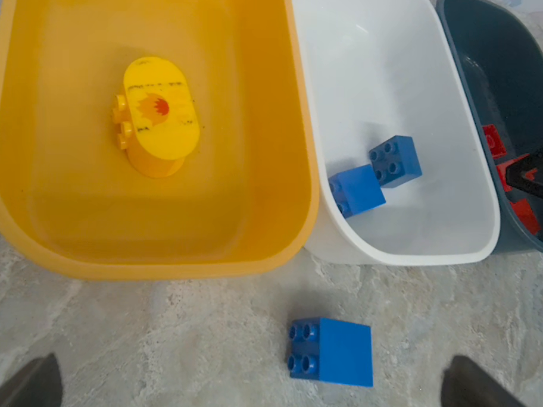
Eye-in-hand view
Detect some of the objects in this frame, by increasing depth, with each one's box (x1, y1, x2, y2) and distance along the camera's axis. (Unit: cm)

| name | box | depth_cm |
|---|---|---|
| blue toy block | [287, 318, 373, 387] | 22.9 |
| yellow toy block | [113, 57, 200, 178] | 23.1 |
| blue toy block | [329, 165, 385, 218] | 30.5 |
| blue toy block | [369, 135, 422, 187] | 31.8 |

